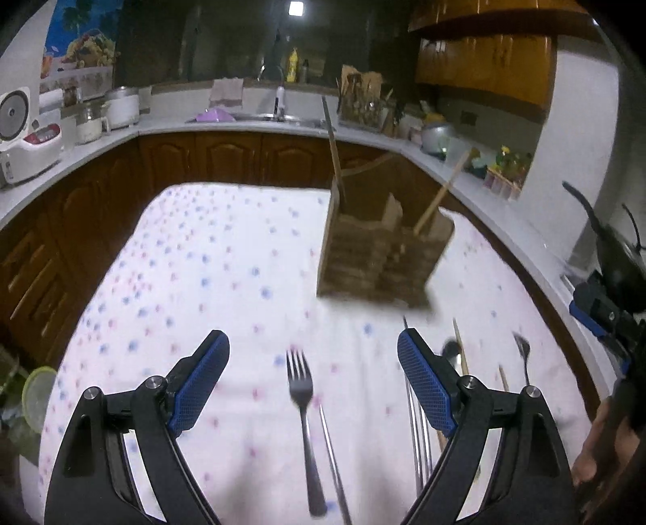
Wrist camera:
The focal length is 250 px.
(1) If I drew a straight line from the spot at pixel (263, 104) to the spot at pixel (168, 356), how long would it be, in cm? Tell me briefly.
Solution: Estimated: 170.0 cm.
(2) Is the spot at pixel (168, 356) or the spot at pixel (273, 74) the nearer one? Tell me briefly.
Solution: The spot at pixel (168, 356), I think.
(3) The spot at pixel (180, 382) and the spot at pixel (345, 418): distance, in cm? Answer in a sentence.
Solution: My estimate is 18.5 cm.
